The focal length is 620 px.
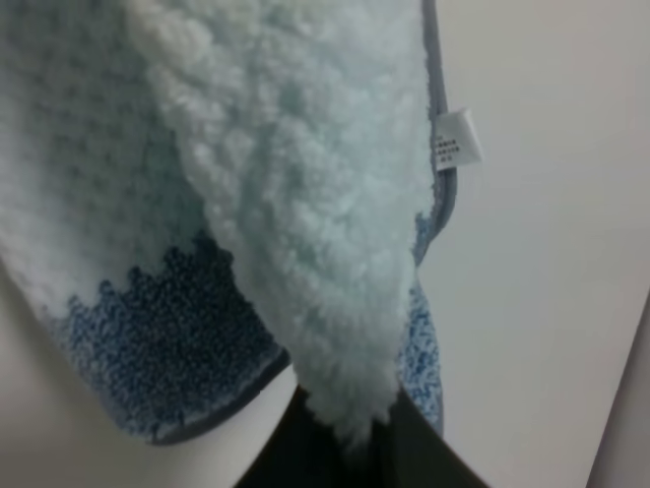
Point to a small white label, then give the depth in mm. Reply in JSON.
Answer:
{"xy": [454, 138], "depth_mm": 215}

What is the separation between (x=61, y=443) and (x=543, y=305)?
0.214m

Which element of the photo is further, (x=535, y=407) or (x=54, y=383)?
(x=535, y=407)

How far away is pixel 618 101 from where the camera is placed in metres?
0.272

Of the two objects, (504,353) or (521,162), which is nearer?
(521,162)

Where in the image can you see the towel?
(296, 225)

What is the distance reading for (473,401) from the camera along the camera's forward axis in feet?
0.978

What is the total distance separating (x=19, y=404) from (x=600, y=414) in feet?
0.961

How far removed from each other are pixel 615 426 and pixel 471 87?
0.224 meters

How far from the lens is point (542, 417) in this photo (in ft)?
1.064

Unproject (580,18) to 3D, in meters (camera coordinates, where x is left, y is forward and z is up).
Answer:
(-0.100, 0.248, 0.090)

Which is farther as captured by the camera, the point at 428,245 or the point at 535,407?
the point at 535,407

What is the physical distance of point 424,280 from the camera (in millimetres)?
260

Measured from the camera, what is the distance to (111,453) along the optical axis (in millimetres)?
218

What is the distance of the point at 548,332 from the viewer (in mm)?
304

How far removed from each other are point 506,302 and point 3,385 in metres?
0.205

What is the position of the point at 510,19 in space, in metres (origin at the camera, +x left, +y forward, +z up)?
(-0.069, 0.235, 0.085)

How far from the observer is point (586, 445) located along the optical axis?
349mm

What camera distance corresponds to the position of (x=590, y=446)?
351 mm
